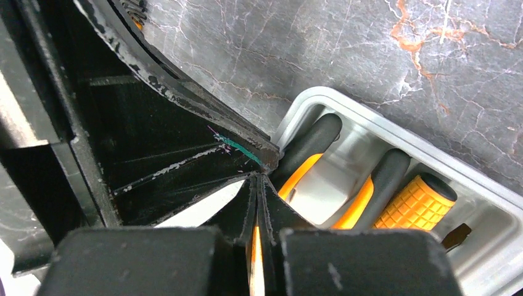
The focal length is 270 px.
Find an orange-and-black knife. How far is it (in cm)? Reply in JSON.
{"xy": [308, 147], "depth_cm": 13.5}
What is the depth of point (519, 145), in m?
0.124
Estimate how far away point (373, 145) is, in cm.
14.8
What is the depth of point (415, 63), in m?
0.130
